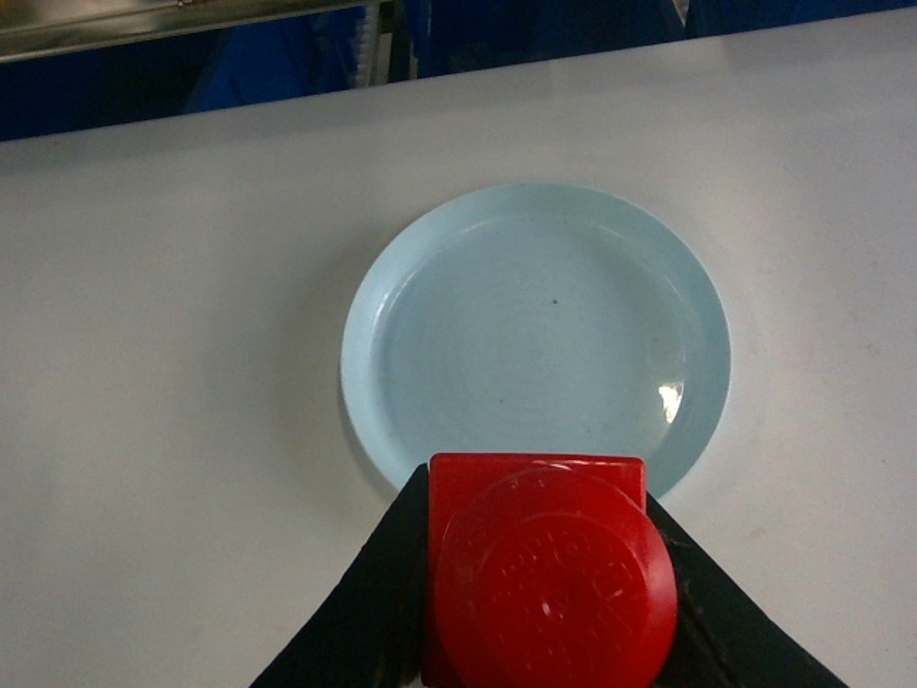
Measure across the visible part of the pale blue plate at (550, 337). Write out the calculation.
Real size ≈ 18.6 cm
Edge pixels: (345, 331), (729, 343)
Apparent size = √((729 - 345)² + (343 - 331)²) = 384 px
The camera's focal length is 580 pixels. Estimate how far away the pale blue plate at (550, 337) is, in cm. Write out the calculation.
Depth = focal length · real size / apparent size = 580 · 18.6 / 384 = 28.1 cm
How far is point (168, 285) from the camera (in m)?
0.335
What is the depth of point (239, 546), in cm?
26.7
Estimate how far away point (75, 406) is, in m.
0.310
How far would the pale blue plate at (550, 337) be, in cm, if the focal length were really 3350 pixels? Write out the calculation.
Depth = focal length · real size / apparent size = 3350 · 18.6 / 384 = 162.3 cm
